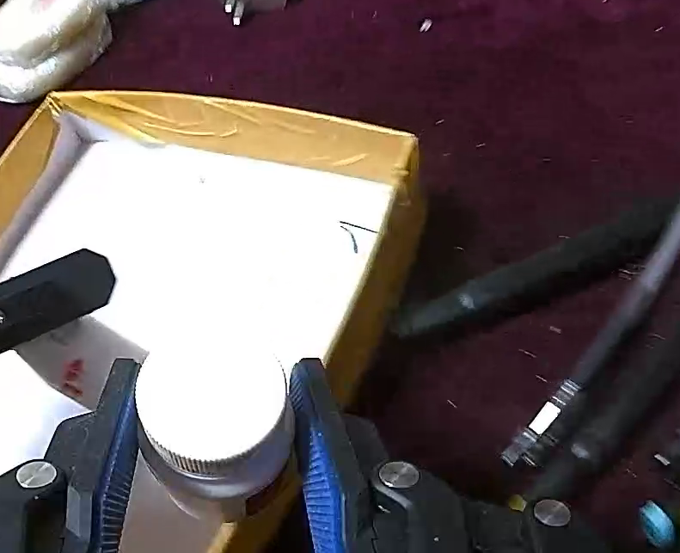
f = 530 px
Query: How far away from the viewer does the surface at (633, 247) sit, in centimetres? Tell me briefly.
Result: The surface at (633, 247) has a depth from the camera of 18.1 cm.
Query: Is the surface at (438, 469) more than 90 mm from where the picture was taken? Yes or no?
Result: Yes
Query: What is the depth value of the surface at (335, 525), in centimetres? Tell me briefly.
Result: Looking through the camera, the surface at (335, 525) is about 7.8 cm away.
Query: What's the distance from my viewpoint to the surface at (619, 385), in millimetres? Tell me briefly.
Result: The surface at (619, 385) lies at roughly 163 mm from the camera.
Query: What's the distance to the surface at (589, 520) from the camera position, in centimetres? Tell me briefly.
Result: From the lens, the surface at (589, 520) is about 15.0 cm away.
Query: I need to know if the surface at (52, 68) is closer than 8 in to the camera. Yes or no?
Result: No
